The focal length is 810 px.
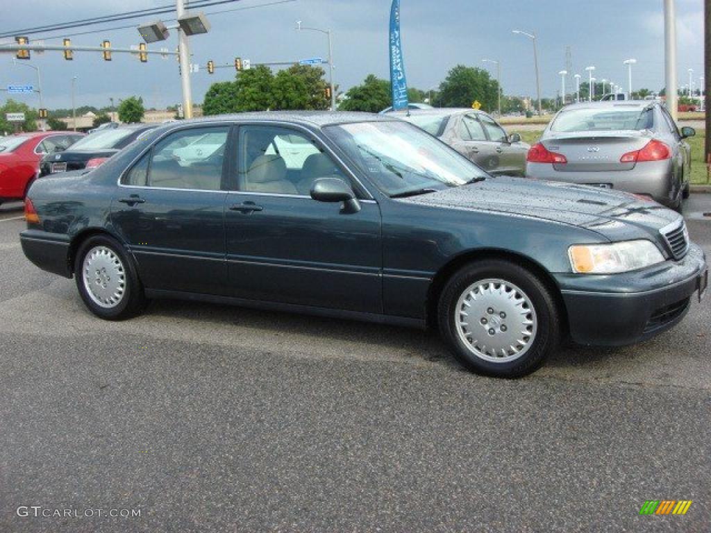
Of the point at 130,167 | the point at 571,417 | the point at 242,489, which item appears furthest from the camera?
the point at 130,167

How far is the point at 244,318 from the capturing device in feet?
19.9

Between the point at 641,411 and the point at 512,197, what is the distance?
5.07 ft

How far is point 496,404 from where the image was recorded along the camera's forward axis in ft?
13.6

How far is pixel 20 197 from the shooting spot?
14438 millimetres

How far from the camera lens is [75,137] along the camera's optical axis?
16156 mm

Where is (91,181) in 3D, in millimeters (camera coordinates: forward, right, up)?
(6141, -1999, 643)

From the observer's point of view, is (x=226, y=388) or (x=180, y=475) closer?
(x=180, y=475)

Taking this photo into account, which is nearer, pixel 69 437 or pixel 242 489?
pixel 242 489

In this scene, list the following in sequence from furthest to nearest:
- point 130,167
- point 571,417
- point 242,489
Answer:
point 130,167, point 571,417, point 242,489

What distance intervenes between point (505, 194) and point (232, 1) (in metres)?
32.1

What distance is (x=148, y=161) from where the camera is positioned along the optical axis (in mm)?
5906

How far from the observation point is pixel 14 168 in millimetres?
14180

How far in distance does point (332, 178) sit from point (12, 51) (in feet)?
105

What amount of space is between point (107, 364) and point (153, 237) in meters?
1.06

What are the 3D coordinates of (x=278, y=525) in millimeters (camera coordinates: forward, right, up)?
(3033, -287, -966)

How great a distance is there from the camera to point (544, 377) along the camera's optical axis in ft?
14.8

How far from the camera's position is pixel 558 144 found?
9.12m

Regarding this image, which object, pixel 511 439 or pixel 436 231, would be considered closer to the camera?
pixel 511 439

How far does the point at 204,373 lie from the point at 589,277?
229cm

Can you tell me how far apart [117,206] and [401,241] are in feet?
7.68

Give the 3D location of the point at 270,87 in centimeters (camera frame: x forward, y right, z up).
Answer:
(6744, -707, 1485)

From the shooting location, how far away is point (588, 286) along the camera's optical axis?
13.8ft
